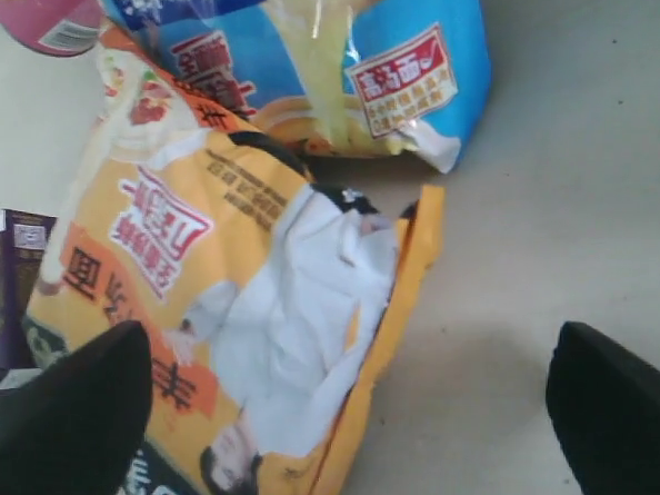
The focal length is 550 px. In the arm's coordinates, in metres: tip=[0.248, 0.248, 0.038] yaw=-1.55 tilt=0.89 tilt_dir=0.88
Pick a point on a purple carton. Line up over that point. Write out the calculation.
Purple carton: pixel (23, 230)
Where the gripper would land: (357, 359)
Error right in the picture ≈ -0.214 m
Error up in the picture ≈ 0.047 m
Picture right, in the arm's axes = (cos(yaw), sin(yaw)) = (cos(-1.55), sin(-1.55)) = (0.021, -1.000)
Picture up, in the arm's axes = (-sin(yaw), cos(yaw)) = (1.000, 0.021)
Move = error right * picture right + error up * picture up = -0.214 * (0.021, -1.000) + 0.047 * (1.000, 0.021) = (0.043, 0.215) m
Goal = tip + move = (0.248, 0.248) + (0.043, 0.215) = (0.291, 0.463) m
Distance to move = sqrt(0.043^2 + 0.215^2) = 0.219 m
Lined up to begin with (within 0.02 m)? 0.219 >= 0.02, so no
